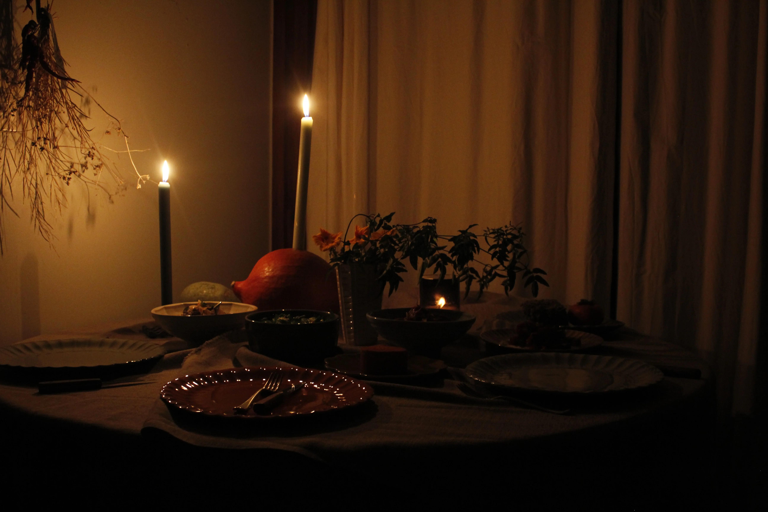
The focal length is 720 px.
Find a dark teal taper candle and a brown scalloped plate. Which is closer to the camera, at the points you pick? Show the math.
Dark teal taper candle: at (165, 240), depth ≈ 136.2 cm
Brown scalloped plate: at (252, 379), depth ≈ 94.6 cm
Compare the depths: 94.6 < 136.2
Closer to the camera: brown scalloped plate
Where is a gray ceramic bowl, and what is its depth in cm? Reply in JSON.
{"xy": [421, 330], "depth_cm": 108.1}
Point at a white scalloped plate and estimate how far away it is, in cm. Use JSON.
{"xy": [563, 372], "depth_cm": 99.9}
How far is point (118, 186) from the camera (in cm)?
179.2
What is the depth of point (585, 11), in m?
1.859
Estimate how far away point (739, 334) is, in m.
1.654
